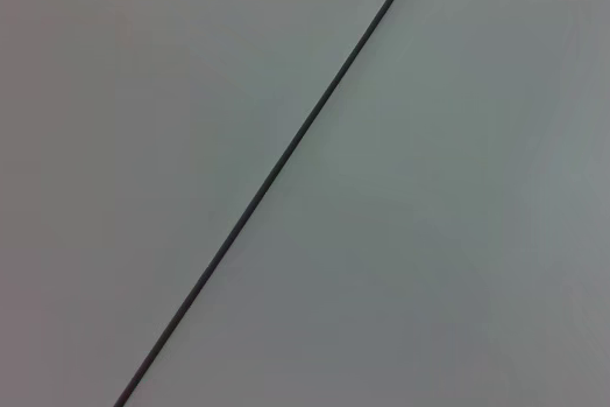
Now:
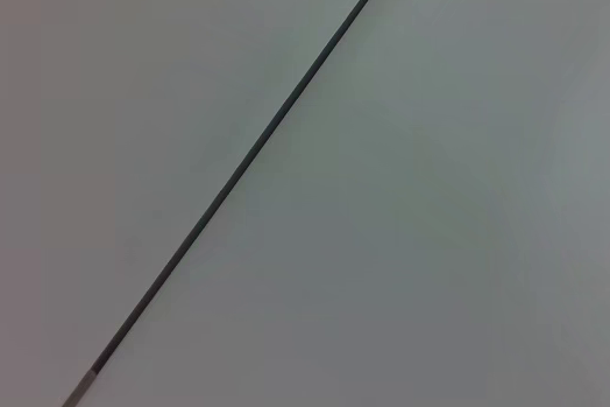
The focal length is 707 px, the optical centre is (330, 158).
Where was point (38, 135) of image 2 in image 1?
[32, 229]
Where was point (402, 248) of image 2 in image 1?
[375, 320]
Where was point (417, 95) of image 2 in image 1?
[384, 173]
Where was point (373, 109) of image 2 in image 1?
[343, 188]
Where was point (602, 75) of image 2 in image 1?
[553, 148]
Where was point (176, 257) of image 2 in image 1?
[163, 338]
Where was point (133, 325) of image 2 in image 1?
[123, 406]
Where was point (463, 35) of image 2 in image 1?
[424, 116]
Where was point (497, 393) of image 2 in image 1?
out of view
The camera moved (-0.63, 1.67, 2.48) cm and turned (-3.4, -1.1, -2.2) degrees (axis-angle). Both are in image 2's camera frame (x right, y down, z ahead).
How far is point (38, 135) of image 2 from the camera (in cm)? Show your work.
Match in image 1: (32, 229)
Lens distortion: small
Corrected for the turn = (32, 229) rotated by (3.4, 1.1, 2.2) degrees = (47, 175)
Disparity in y = 175 − 135 = 40 px
Pixels from centre = 175 − 158 = 17 px
Depth = (focal length × move down − pixels from centre × move ahead) ÷ disparity = (707 × 1.67 − 17 × 2.48) ÷ 40 = (1180.69 − 42.16) ÷ 40 = 1138.53 ÷ 40 = 28.5 cm
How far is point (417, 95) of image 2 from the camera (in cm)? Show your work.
Match in image 1: (384, 173)
Lens distortion: small
Corrected for the turn = (384, 173) rotated by (3.4, 1.1, 2.2) degrees = (398, 133)
Disparity in y = 133 − 95 = 38 px
Pixels from centre = 133 − 158 = -25 px
Depth = (focal length × move down − pixels from centre × move ahead) ÷ disparity = (707 × 1.67 − (-25) × 2.48) ÷ 38 = (1180.69 − (-62)) ÷ 38 = 1242.69 ÷ 38 = 32.7 cm
